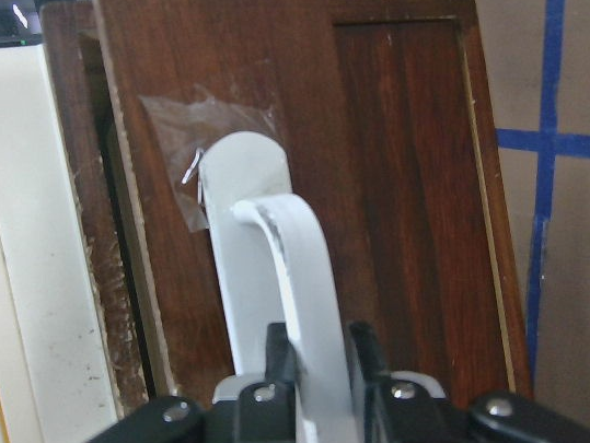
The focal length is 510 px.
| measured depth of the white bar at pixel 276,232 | 14 centimeters. |
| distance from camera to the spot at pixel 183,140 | 16 centimeters. |
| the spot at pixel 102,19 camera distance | 16 centimeters. |
